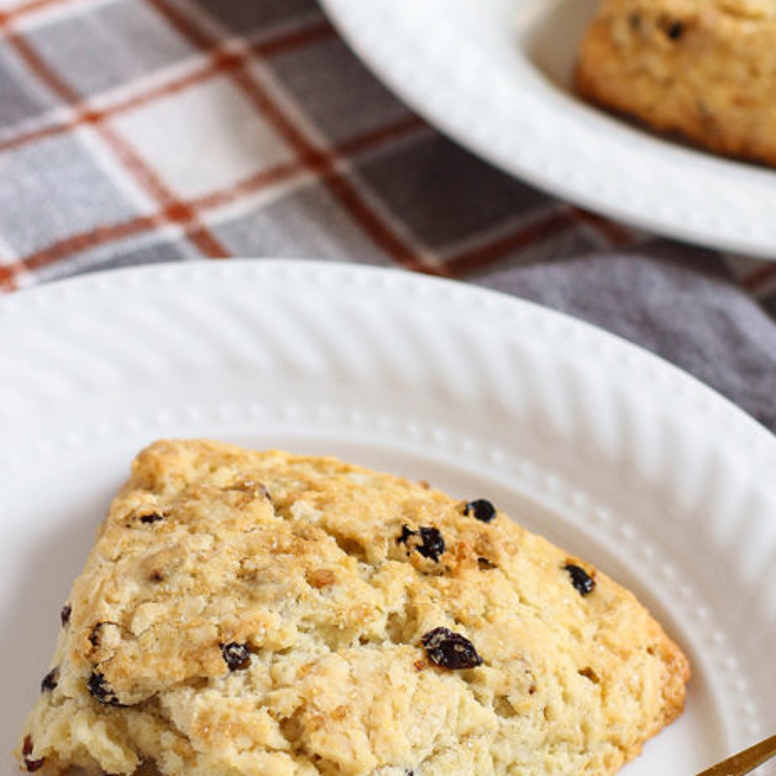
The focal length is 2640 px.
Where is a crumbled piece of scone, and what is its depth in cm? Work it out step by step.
Pixel: (348, 672)
Endpoints: (64, 620), (662, 724)
Size in the image = √((662 - 64)² + (724 - 620)²) = 607 px
True size ≈ 9.7 cm
Depth = focal length · true size / size in the image = 2640 · 9.7 / 607 = 42.2 cm
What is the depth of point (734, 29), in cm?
54.1
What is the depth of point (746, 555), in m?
0.461
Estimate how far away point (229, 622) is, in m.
0.418
